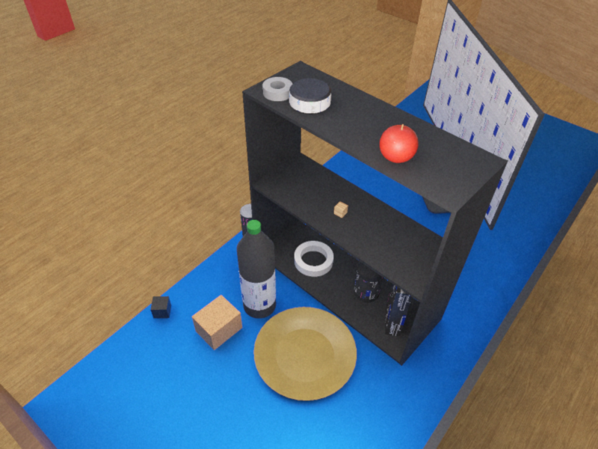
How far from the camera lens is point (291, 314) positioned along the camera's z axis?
1271 mm

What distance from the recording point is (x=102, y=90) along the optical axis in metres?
3.10

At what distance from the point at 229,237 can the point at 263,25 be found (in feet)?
7.13

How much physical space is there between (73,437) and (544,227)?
1408 millimetres

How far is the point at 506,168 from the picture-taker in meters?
1.23

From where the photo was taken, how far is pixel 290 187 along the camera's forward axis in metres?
1.23

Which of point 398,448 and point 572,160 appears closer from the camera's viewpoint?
point 398,448

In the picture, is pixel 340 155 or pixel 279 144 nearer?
pixel 279 144

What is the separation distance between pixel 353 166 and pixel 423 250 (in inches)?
26.39

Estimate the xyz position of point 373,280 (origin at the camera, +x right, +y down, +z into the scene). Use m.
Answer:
(0.188, 0.143, 1.243)

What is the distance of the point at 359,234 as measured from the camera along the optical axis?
1.12 m

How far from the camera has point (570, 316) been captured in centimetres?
201.2

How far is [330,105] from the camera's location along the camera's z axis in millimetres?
1015

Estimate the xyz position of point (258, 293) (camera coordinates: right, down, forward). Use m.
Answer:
(-0.100, 0.169, 1.202)

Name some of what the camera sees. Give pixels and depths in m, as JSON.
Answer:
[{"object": "box", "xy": [217, 322], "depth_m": 1.193}, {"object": "monitor", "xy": [480, 102], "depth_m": 1.332}]

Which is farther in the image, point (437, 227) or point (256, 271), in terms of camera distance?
point (437, 227)

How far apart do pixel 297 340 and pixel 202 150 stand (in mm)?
1711

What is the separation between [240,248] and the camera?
3.682 feet
